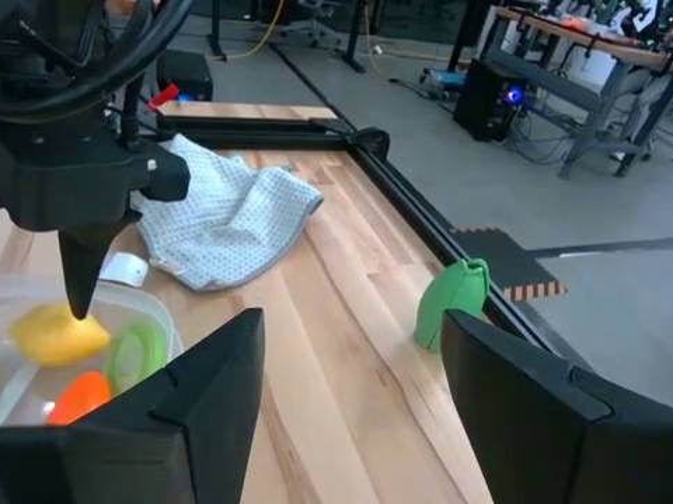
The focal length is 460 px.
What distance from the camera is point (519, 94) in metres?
3.441

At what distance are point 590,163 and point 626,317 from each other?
6.524ft

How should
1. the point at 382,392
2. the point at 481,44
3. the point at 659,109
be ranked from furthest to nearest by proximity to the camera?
the point at 481,44, the point at 659,109, the point at 382,392

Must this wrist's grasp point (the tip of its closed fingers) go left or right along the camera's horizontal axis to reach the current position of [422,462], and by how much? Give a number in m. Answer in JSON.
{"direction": "right", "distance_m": 0.053}

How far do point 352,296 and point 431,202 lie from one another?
7.366 feet

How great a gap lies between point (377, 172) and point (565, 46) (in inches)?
141.18

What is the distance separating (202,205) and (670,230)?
3.369m

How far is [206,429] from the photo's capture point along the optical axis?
0.064 meters

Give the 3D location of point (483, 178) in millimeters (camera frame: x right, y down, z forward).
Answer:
(955, -482, 3032)

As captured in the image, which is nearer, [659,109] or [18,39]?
[18,39]

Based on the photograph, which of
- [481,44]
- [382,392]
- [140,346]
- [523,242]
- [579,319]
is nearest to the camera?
[140,346]

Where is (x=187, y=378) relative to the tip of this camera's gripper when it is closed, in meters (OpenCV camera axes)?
(-0.030, 0.001, -0.040)

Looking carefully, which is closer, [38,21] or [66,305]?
[38,21]

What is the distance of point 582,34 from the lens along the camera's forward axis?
10.016ft

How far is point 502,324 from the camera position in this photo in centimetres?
44.8

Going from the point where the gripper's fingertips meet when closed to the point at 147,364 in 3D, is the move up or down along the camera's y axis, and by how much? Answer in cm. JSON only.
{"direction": "down", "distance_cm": 5.5}

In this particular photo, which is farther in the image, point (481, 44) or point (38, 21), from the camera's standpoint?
point (481, 44)

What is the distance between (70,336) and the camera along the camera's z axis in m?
0.299

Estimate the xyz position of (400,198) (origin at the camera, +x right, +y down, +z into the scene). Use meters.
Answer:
(0.083, -0.071, 0.606)

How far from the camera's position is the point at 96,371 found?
307mm

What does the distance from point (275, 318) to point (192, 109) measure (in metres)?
0.447

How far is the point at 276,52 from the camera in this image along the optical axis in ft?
14.590

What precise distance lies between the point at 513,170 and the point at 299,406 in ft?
10.669

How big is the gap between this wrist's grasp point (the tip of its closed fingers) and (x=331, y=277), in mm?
357

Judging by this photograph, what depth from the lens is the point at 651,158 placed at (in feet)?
13.342

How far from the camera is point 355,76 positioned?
432.1 cm

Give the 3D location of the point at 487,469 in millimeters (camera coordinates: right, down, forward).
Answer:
(28, 41, 87)
